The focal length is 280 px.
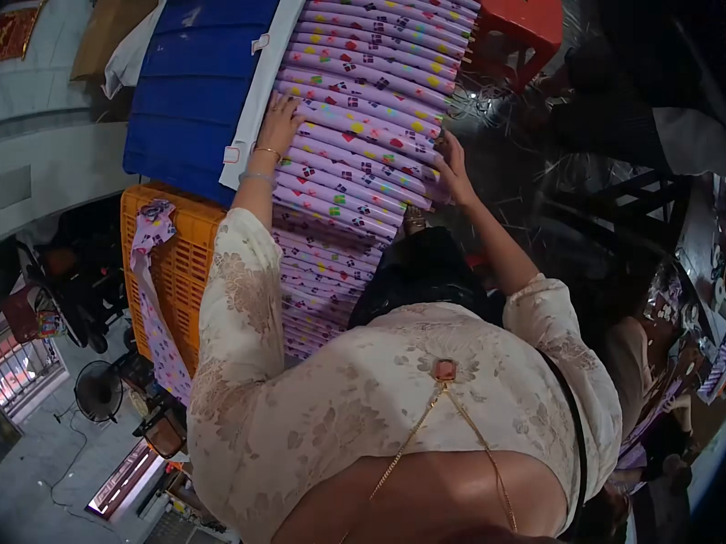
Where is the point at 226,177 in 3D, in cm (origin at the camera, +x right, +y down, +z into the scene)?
(-24.9, -17.8, 45.0)

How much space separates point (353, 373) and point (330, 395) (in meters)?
0.03

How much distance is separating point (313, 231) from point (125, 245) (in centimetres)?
60.5

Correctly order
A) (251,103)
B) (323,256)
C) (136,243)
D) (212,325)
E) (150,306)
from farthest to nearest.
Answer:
(323,256)
(150,306)
(136,243)
(251,103)
(212,325)

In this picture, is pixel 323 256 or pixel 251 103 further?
pixel 323 256

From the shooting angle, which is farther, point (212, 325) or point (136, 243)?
point (136, 243)

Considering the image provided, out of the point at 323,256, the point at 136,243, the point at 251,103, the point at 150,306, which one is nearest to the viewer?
the point at 251,103

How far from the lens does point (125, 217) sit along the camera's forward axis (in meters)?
0.57

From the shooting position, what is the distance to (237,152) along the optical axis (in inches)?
17.43

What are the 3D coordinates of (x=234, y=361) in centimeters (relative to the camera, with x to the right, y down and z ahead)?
(-11.1, 7.9, 21.6)

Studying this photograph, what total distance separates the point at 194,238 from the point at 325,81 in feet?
1.46

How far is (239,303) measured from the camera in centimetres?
25.9

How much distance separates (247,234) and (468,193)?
14.53 inches

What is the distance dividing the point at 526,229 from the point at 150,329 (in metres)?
1.56

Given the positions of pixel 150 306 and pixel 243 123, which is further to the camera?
pixel 150 306

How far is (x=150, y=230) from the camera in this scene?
471mm

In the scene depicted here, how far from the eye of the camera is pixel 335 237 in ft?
2.90

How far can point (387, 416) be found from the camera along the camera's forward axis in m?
0.18

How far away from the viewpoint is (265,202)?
1.290 ft

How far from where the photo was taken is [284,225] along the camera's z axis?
2.907ft

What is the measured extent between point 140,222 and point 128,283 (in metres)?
0.32

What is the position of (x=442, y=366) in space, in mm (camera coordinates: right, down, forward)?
(72, 83, 230)

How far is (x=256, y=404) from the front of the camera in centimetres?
18.8
